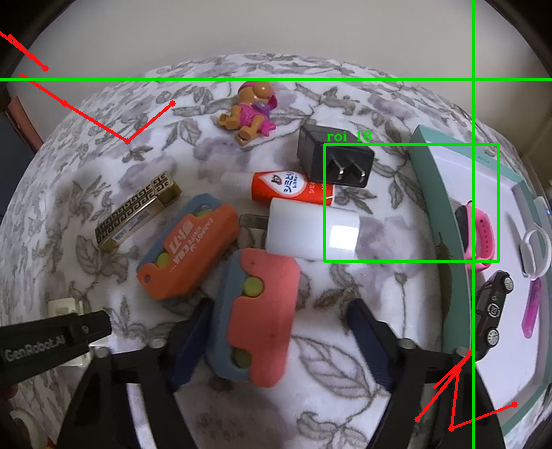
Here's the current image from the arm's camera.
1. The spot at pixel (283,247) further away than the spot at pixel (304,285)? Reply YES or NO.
NO
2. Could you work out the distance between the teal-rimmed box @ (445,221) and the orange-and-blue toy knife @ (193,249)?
16.2 cm
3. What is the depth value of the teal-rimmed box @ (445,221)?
11.4 cm
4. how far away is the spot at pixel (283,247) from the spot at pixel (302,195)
4.5 cm
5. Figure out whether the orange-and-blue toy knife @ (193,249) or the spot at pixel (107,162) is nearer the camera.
The orange-and-blue toy knife @ (193,249)
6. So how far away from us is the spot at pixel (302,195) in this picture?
12.5 cm
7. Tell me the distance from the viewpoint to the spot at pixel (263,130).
15.7 cm
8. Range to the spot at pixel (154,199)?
13.1 cm
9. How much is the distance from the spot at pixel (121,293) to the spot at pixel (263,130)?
16.8 cm
